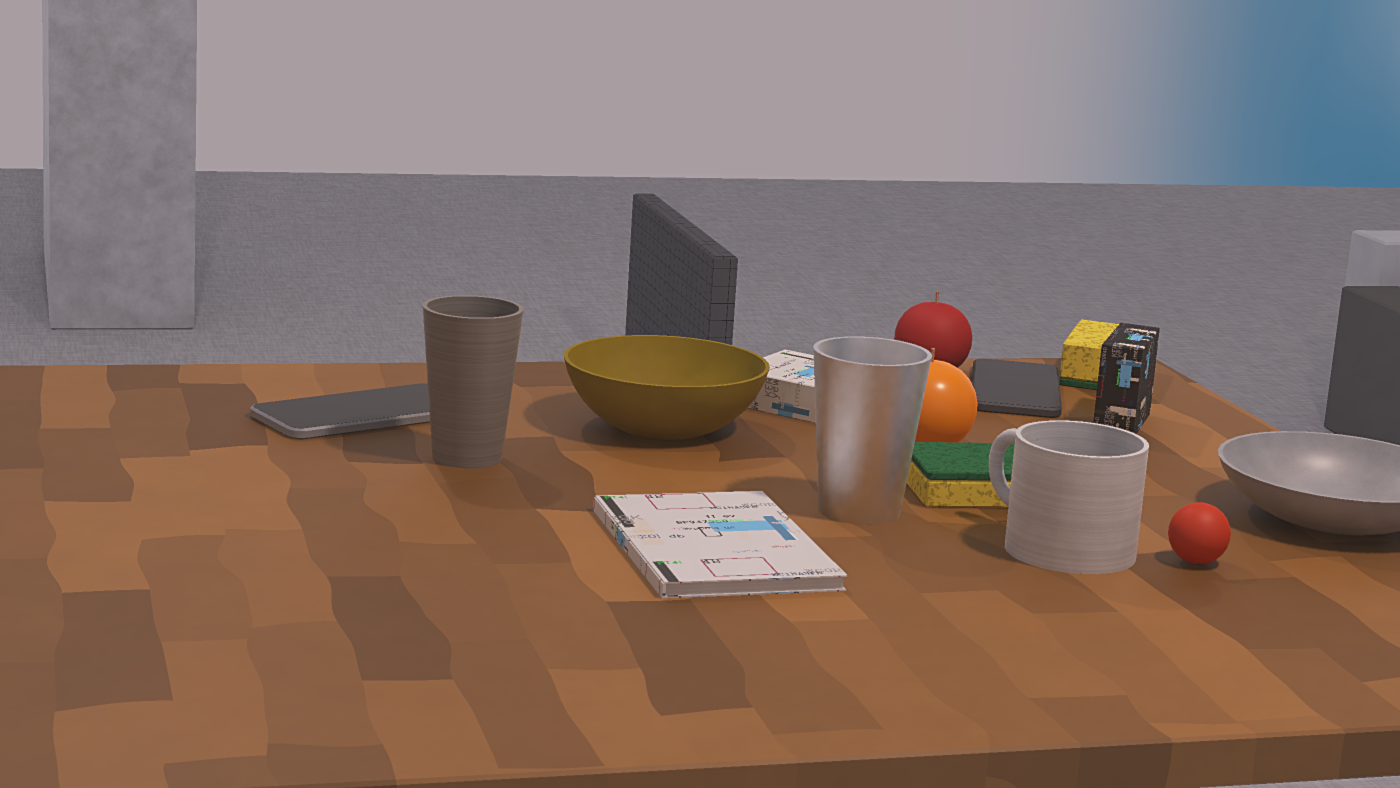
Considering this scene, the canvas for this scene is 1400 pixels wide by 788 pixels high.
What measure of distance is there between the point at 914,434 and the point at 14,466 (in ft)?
1.966

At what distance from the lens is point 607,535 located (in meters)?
1.570

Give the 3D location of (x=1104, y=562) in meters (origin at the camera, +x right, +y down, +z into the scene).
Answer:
(0.257, 0.107, 1.556)

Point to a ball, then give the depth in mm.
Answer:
(1199, 533), 1567 mm

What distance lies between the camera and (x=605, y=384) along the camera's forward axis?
1752 millimetres

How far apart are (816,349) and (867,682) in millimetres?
326

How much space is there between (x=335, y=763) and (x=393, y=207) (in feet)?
15.618

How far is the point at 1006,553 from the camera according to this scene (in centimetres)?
158.5

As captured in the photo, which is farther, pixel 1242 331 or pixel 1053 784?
pixel 1242 331

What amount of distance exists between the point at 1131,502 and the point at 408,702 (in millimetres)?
515

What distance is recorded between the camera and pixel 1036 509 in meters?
1.556

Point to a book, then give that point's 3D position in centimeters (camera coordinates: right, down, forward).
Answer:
(717, 544), at (1.1, 9.4, 153.4)

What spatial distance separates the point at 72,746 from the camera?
47.32 inches

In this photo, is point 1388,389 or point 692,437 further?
point 1388,389

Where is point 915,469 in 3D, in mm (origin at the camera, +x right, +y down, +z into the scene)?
(149, 52, 1694)

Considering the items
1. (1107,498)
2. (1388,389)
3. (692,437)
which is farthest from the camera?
(1388,389)

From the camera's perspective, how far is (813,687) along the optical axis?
4.391 ft

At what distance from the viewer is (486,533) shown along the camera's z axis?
61.35 inches

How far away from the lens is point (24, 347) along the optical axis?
14.468 ft
